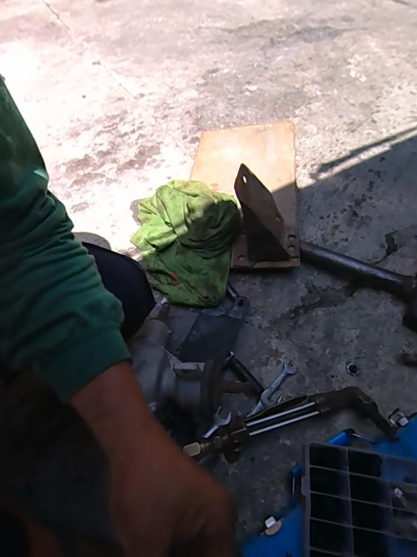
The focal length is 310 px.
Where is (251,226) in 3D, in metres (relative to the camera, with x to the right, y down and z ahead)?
(0.072, -0.088, 0.527)

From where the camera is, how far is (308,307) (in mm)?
593

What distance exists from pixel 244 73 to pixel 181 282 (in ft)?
3.314

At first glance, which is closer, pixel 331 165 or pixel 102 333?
pixel 102 333

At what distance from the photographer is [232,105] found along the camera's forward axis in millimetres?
1037

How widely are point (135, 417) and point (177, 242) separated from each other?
1.519 ft

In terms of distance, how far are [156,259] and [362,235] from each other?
0.459 m

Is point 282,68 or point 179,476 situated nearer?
point 179,476

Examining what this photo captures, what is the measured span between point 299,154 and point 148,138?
1.479 feet

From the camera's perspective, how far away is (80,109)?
3.578 feet

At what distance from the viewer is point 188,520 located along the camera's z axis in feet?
0.659

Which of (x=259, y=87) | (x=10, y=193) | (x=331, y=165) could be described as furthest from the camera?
(x=259, y=87)

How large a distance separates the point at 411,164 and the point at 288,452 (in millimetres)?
807

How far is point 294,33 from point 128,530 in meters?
1.765

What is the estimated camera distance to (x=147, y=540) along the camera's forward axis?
19.5 cm

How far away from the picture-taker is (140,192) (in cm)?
80.9

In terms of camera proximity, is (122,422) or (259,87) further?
(259,87)

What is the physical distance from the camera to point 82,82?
1.189 metres

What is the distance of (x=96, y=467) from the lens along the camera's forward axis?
1.518 ft

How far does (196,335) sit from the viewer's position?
1.809 ft

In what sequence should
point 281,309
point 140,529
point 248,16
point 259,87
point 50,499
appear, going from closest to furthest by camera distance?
1. point 140,529
2. point 50,499
3. point 281,309
4. point 259,87
5. point 248,16

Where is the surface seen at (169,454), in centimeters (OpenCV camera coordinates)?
(-2.9, 13.2, 23.4)

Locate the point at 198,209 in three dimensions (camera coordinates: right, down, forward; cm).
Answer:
(-2.0, -13.7, 62.0)
